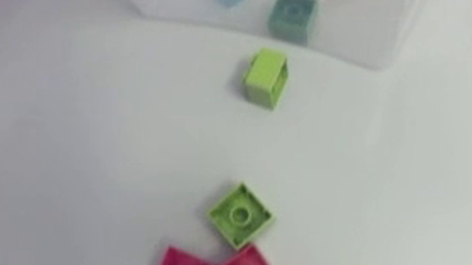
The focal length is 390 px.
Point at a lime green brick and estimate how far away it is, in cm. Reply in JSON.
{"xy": [265, 75], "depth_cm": 25.5}
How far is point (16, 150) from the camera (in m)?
0.314
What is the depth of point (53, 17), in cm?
35.3
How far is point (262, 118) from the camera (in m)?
0.281
